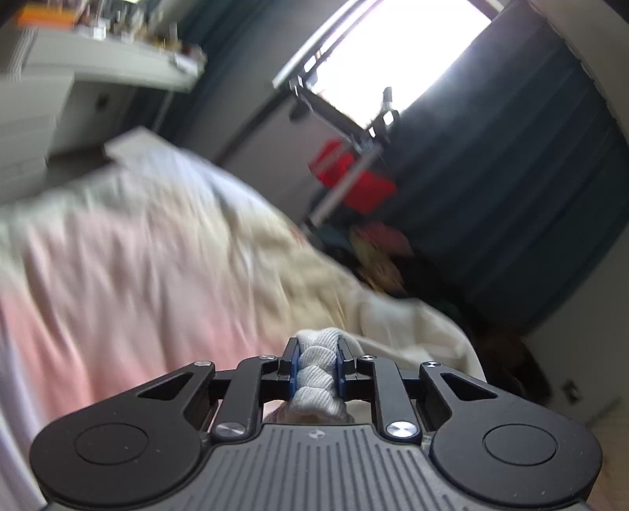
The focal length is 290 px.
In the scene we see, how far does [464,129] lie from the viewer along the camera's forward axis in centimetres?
119.4

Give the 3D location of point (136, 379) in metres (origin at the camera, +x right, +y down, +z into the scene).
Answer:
(-0.156, 0.092, 0.205)

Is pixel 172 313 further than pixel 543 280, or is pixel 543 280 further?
pixel 543 280

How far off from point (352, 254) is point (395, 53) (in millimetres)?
1102

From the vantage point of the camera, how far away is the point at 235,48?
1163 mm

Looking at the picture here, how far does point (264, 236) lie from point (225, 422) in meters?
0.448

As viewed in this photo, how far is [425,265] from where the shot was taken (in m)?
1.372

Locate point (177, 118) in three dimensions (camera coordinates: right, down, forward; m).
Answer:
(-0.795, -0.881, 1.352)

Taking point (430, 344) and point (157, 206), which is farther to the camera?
point (430, 344)

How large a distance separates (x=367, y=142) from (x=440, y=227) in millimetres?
690

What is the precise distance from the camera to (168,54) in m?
0.881

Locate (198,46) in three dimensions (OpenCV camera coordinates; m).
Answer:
(-0.633, -1.210, 1.108)

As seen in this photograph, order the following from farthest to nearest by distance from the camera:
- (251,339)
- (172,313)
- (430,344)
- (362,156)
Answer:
(362,156)
(430,344)
(251,339)
(172,313)

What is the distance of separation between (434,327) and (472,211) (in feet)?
3.794

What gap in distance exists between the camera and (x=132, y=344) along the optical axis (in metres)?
0.223

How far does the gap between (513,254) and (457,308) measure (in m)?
0.499

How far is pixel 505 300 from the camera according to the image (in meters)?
1.521

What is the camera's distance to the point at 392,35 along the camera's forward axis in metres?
1.119

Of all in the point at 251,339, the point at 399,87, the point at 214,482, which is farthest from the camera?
the point at 399,87

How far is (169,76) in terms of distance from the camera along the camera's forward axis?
3.291ft

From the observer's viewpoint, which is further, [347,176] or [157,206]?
[347,176]

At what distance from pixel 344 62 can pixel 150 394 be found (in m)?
1.655

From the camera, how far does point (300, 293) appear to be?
0.480 metres
